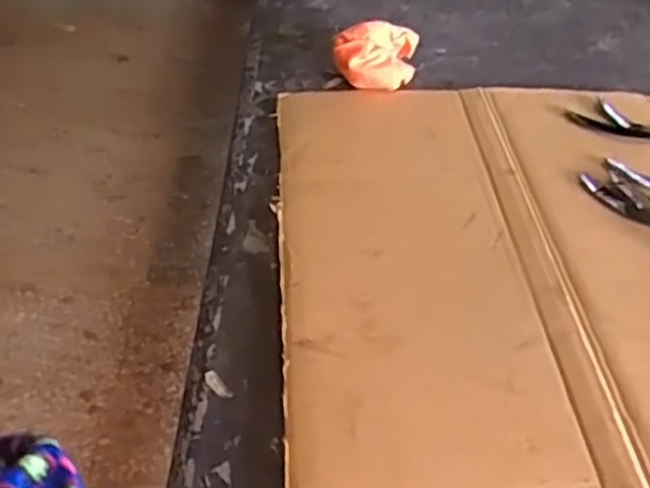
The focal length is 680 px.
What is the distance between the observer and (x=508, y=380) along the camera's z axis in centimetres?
40.1

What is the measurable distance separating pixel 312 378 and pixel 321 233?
125mm

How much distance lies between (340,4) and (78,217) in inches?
45.24

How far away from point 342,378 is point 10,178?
5.378 feet

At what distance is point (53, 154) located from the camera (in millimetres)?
1839

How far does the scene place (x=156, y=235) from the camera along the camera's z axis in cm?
164.5

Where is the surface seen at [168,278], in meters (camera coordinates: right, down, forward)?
(-0.354, 0.077, 1.549)

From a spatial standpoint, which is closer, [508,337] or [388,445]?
[388,445]

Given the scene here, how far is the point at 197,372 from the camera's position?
40.8 cm

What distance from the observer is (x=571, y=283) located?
46.0cm

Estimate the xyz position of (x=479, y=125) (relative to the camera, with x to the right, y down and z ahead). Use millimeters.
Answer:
(133, -102, 589)

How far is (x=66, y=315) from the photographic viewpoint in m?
1.452

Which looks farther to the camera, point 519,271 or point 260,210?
point 260,210

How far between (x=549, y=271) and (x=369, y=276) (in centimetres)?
12.4

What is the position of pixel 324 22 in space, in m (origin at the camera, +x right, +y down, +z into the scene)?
(-0.001, -0.246, 0.762)

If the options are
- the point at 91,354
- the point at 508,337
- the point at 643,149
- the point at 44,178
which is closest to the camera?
the point at 508,337

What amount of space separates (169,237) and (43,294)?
306 mm

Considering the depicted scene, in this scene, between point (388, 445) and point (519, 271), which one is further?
point (519, 271)

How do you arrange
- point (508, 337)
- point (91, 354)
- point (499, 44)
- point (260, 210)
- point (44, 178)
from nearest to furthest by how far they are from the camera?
point (508, 337) → point (260, 210) → point (499, 44) → point (91, 354) → point (44, 178)

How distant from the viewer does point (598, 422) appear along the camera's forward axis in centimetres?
38.2

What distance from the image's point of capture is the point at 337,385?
392 mm

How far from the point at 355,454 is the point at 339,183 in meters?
0.229

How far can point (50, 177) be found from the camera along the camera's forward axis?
1.796m
